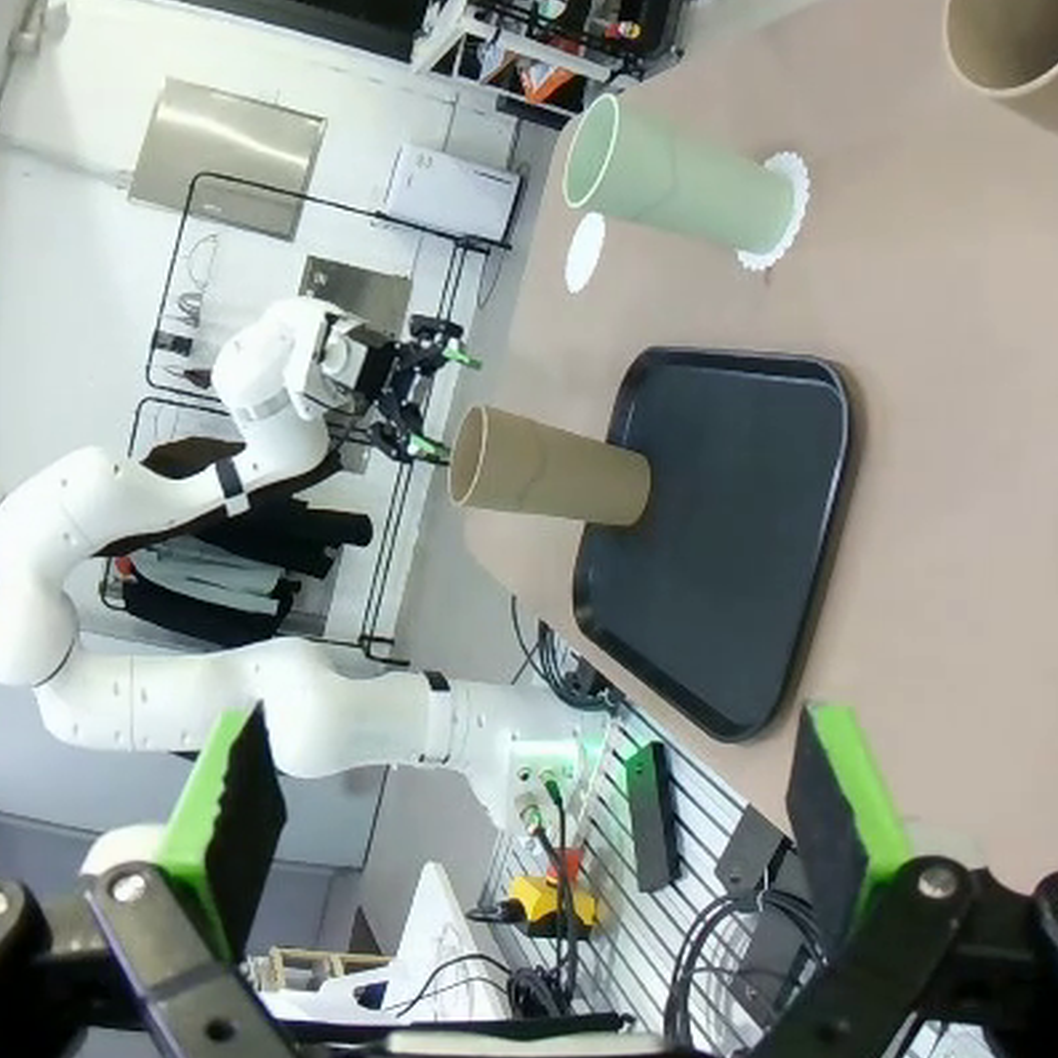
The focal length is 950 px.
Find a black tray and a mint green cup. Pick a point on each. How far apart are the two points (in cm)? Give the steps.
Black tray: pixel (699, 595), depth: about 69.8 cm
Mint green cup: pixel (632, 169), depth: about 64.0 cm
Offset across the image: about 31.0 cm
Depth offset = 69.8 - 64.0 = 5.8 cm
Total distance = sqrt(offset across the image^2 + depth offset^2) = sqrt(31.0^2 + 5.8^2) = 31.5 cm
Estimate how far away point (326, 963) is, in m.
3.522
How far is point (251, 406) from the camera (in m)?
1.054
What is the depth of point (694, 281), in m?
0.808
